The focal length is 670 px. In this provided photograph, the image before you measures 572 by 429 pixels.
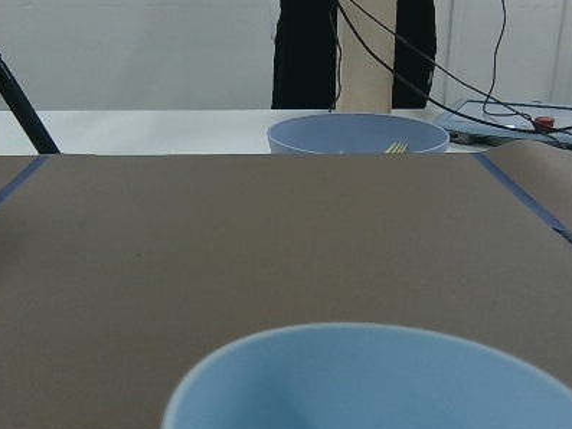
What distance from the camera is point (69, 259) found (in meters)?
0.410

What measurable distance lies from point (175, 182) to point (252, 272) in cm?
18.3

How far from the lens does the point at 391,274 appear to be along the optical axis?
1.277 feet

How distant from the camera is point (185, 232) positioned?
45.1cm

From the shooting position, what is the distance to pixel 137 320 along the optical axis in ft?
1.118

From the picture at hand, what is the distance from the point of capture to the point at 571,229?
45.2 centimetres

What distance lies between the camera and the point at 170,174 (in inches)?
22.43

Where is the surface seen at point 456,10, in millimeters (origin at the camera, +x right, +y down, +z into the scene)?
(613, -735, 2420)

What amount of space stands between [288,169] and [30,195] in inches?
8.23

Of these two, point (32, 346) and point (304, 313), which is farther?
point (304, 313)

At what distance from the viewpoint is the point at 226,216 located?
47.7 centimetres

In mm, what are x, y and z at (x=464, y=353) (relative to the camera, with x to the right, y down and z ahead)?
(43, 34, 161)

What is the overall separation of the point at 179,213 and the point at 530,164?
0.312 m

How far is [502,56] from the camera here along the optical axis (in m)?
2.497

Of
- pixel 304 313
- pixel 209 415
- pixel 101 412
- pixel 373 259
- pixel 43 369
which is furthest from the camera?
pixel 373 259

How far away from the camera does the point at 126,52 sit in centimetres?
240.7

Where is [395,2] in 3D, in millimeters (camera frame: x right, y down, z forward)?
(188, -364, 1154)

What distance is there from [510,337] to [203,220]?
0.230 meters

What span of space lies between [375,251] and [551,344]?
0.131 metres

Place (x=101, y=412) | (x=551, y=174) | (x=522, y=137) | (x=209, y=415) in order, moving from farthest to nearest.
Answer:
(x=522, y=137) > (x=551, y=174) > (x=101, y=412) > (x=209, y=415)

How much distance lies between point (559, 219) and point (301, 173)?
0.210m

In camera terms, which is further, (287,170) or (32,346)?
(287,170)

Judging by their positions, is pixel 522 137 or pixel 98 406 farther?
pixel 522 137
